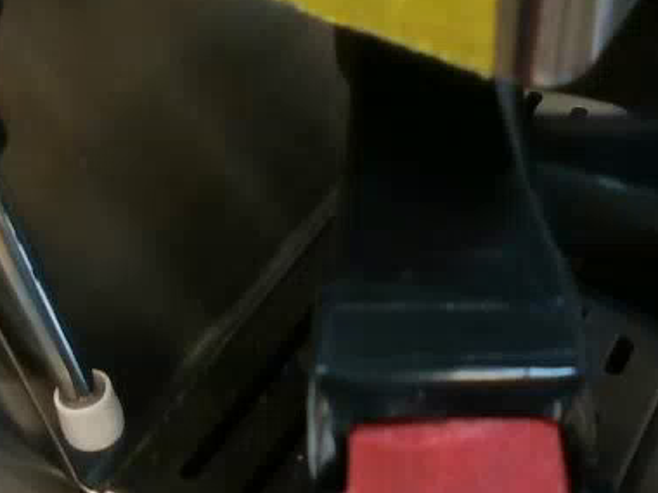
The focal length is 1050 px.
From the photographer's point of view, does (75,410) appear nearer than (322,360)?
No

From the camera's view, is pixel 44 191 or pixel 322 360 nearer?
pixel 322 360

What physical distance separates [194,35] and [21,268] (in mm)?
67

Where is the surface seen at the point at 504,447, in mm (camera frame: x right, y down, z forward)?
(15, 18, 90)

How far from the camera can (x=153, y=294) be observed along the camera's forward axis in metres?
0.250

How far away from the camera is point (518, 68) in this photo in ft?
0.277

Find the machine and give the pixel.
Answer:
(186, 182)

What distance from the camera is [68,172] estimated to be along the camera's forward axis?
0.210 m

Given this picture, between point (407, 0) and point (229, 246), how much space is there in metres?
0.195

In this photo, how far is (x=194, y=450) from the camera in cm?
25.8

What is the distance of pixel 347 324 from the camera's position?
0.093 m

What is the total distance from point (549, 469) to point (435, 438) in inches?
0.40

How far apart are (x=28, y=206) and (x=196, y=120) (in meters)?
0.053

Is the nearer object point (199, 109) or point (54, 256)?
point (54, 256)

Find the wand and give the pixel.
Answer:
[19,277]

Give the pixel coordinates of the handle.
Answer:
(444, 253)

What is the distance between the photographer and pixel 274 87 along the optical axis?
0.270 m

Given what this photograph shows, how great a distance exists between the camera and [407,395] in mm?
90

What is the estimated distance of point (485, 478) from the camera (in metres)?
0.088

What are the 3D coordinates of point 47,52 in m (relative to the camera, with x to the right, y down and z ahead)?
(-0.050, -0.034, 0.196)
